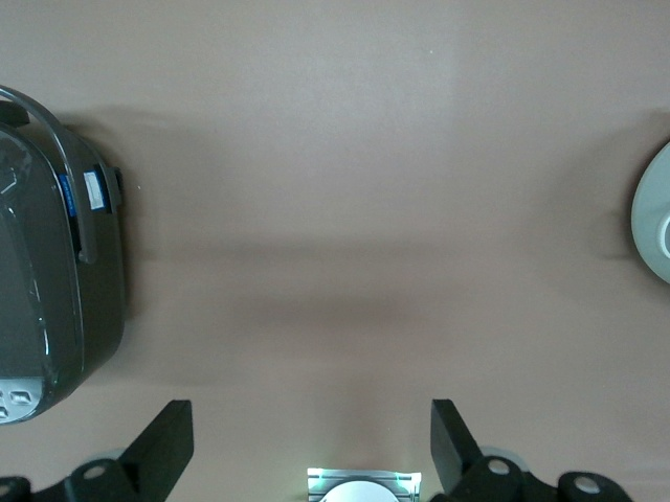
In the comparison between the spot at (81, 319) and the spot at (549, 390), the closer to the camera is the spot at (81, 319).
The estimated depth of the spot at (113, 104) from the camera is 0.548 m.
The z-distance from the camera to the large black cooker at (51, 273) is 0.425 m.
